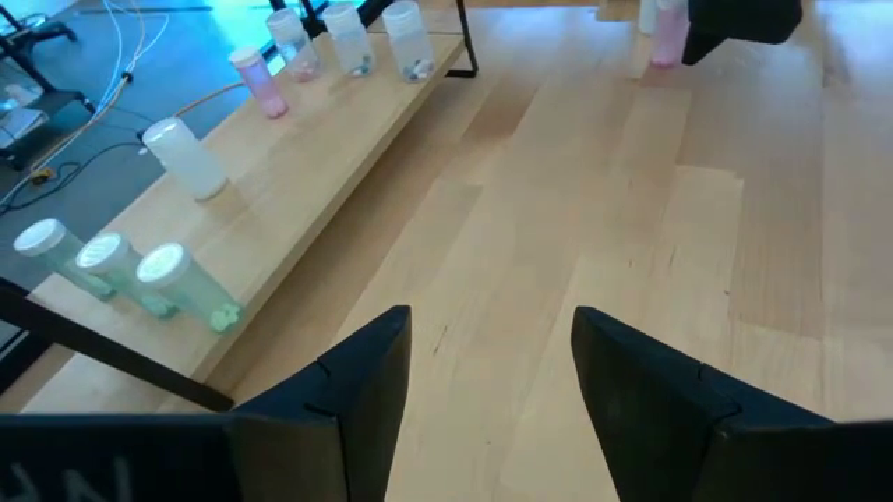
The fingertips will meet the white bottle at x=169, y=138 after a gripper-frame move of 228 mm left, 22 mm up and 258 mm forward.
To grasp the small pale bottle at x=48, y=243, the jaws have to slide left.
The distance from the fingertips to the cap at x=103, y=251 is 265 mm.
